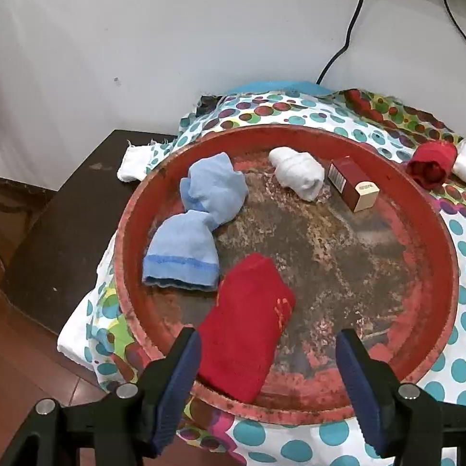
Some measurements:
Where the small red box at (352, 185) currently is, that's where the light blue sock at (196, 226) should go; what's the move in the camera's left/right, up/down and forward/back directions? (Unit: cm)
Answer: 15.1 centimetres right / 5.1 centimetres up / 6.5 centimetres forward
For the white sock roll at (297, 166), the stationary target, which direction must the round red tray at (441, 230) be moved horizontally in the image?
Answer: left
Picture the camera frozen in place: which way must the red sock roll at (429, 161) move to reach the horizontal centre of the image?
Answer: left
